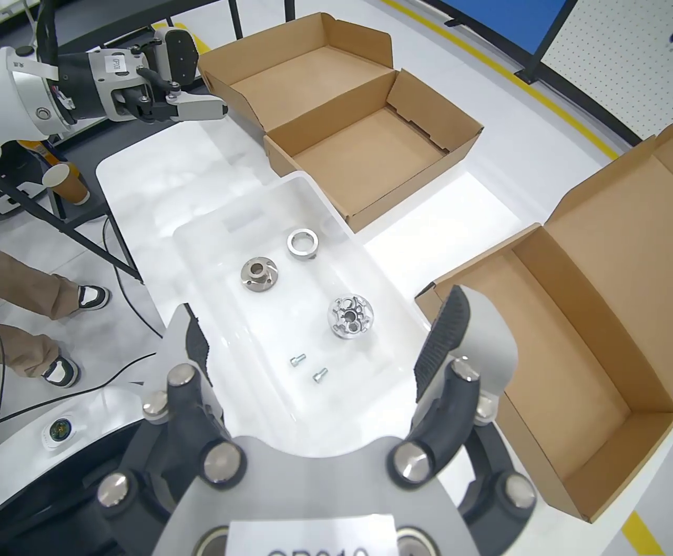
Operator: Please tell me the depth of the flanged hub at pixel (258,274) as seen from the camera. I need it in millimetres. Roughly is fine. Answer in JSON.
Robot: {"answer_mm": 368}
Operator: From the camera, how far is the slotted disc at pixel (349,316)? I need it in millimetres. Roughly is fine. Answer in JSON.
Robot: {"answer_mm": 326}
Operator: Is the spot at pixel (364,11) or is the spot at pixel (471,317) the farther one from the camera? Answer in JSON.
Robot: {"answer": "spot at pixel (364,11)"}
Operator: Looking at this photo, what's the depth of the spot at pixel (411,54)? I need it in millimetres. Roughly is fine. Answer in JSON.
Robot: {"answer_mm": 1409}
